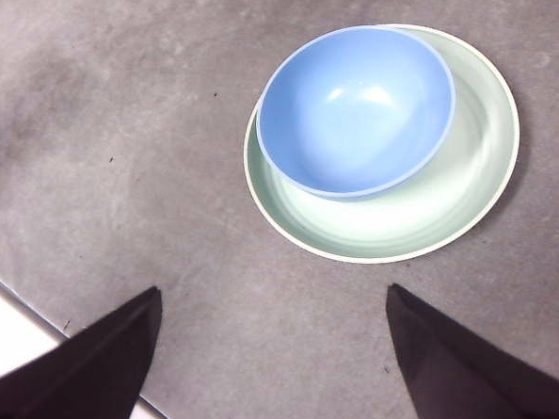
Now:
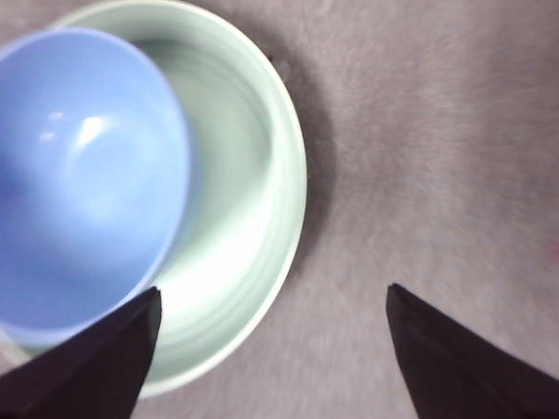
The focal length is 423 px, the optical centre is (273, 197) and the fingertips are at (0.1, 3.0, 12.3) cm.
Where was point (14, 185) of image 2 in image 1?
[292, 114]
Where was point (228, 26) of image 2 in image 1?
[474, 51]
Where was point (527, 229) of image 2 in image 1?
out of view
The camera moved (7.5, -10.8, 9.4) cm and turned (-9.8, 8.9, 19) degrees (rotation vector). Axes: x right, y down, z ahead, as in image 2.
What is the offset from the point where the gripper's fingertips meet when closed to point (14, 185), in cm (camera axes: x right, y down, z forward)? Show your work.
Same point in image 1: (292, 114)
Lens distortion: small
Without the rotation = (292, 114) rotated by (9.8, -8.9, -19) degrees = (184, 45)
Disparity in x = 184 − 14 = 170 px
Pixels from centre = 184 − 273 = -89 px
Depth = (focal length × move right − pixels from centre × move ahead) ÷ disparity = (423 × 7.5 − (-89) × 9.4) ÷ 170 = (3172.5 − (-836.6)) ÷ 170 = 4009.1 ÷ 170 = 23.6 cm
Right of the camera ≈ -14.3 cm
Down from the camera ≈ -0.7 cm
From the fingertips = (right, down, depth) − fingertips = (-14.3, -0.7, 23.6) − (0.1, 3.0, 12.3) = (-14.4, -3.7, 11.3) cm
Would closing now pinch that exact spot? no
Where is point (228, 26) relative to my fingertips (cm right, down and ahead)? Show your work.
Same point in image 1: (474, 51)
Lens distortion: small
Without the rotation = (474, 51) rotated by (9.8, -8.9, -19) degrees = (342, -75)
Disparity in x = 342 − 228 = 114 px
Pixels from centre = 342 − 273 = 69 px
Depth = (focal length × move right − pixels from centre × move ahead) ÷ disparity = (423 × 7.5 − 69 × 9.4) ÷ 114 = (3172.5 − 648.6) ÷ 114 = 2523.9 ÷ 114 = 22.1 cm
Right of the camera = (x − centre x) × depth ÷ focal length = (228 − 273) × 22.1 ÷ 423 = -2.4 cm
Down from the camera = (y − centre y) × depth ÷ focal length = (26 − 197) × 22.1 ÷ 423 = -8.9 cm
From the fingertips = (right, down, depth) − fingertips = (-2.4, -8.9, 22.1) − (0.1, 3.0, 12.3) = (-2.5, -11.9, 9.8) cm
Would closing now pinch that exact spot? no
